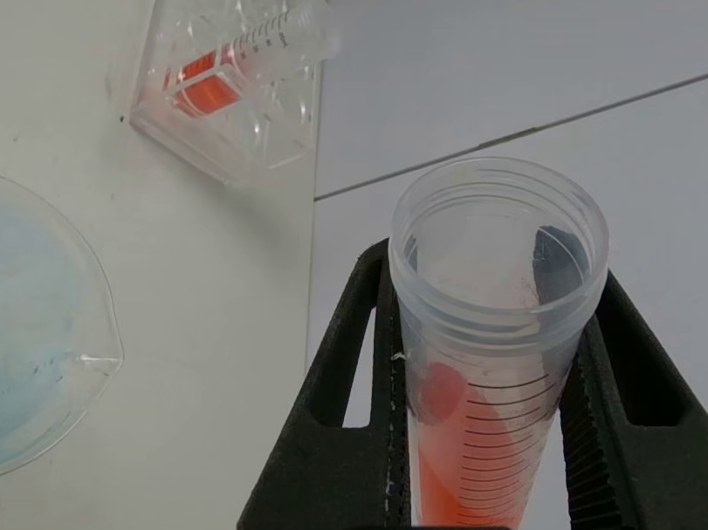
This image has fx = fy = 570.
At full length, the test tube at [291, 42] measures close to 10.0 centimeters.
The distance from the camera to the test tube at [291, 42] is 30.9 centimeters.
